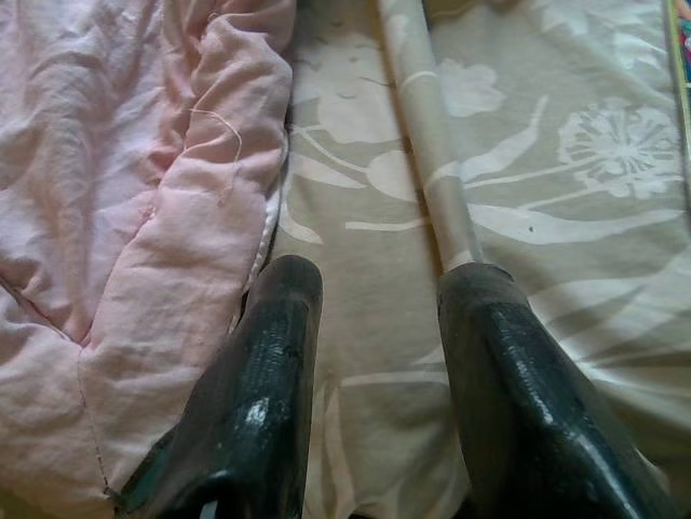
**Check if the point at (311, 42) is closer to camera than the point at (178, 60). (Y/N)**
N

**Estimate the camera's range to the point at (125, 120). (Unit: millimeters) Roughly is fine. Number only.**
189

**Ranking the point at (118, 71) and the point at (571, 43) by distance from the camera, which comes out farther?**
point at (571, 43)

